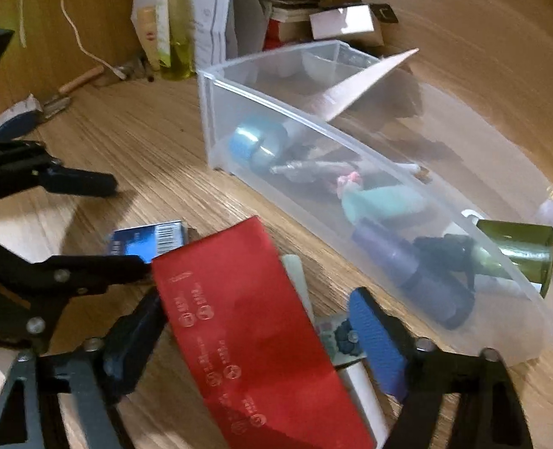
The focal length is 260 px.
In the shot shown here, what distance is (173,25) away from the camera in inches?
8.94

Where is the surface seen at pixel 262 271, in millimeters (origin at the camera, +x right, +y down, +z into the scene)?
(-6, 19, 106)

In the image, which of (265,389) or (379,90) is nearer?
(265,389)

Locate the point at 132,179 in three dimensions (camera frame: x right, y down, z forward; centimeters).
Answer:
(-10.9, -3.5, 17.7)

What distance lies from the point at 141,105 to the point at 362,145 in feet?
0.845

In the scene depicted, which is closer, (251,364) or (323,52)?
(251,364)

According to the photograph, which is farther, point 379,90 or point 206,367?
point 379,90

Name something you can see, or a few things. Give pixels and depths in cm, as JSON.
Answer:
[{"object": "white tube", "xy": [363, 390], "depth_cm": 9.0}, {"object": "red packet", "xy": [257, 331], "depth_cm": 9.4}]

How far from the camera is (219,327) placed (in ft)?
0.307

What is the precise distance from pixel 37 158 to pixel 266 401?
0.623 feet

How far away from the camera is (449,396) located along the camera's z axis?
0.106m

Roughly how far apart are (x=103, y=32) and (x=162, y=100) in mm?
207

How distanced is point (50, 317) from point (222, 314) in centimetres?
7.3

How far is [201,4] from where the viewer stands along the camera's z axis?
206 mm

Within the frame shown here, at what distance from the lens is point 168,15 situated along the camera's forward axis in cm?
21.2

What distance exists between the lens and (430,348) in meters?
0.070

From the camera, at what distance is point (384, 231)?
0.118 meters

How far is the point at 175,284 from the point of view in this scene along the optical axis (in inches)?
3.92
